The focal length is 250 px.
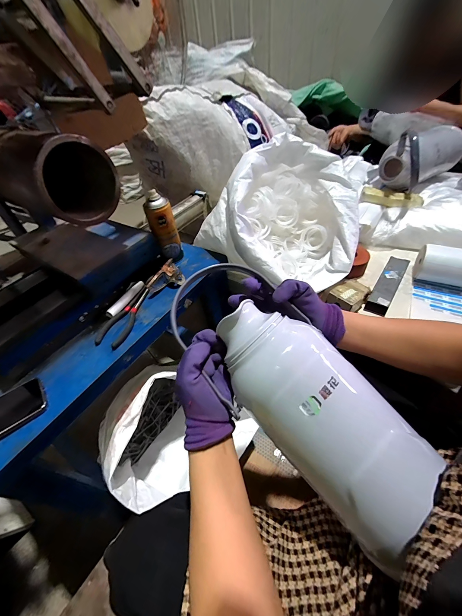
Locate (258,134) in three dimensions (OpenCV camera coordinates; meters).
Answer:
(0.092, -0.574, 0.831)

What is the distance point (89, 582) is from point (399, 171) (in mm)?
1423

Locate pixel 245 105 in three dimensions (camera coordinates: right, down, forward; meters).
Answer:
(0.051, -0.688, 0.849)

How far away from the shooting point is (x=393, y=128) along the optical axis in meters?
1.039

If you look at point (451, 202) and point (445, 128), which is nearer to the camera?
point (451, 202)

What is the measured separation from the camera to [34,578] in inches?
30.20

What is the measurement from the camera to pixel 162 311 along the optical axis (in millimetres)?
569

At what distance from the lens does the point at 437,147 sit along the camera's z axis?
2.483 feet

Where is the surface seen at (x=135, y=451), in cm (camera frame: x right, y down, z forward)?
(-31.9, 47.9, 83.5)

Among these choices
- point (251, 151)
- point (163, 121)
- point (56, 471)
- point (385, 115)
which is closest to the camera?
point (56, 471)

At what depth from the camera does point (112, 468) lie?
1.672 feet

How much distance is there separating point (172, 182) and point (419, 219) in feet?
2.485

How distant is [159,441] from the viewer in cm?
80.4

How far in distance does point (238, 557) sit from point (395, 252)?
0.784m

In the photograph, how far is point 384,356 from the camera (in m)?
0.388

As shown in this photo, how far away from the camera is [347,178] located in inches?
24.18

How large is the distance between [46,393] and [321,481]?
1.527ft

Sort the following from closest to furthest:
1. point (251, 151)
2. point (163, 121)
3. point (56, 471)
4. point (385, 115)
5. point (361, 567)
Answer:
1. point (361, 567)
2. point (56, 471)
3. point (251, 151)
4. point (163, 121)
5. point (385, 115)

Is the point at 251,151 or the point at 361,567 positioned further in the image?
the point at 251,151

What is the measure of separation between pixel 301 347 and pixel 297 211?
48.1 centimetres

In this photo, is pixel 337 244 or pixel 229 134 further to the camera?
pixel 229 134

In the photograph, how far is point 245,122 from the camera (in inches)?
32.54

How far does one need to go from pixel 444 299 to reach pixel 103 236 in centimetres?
82.6
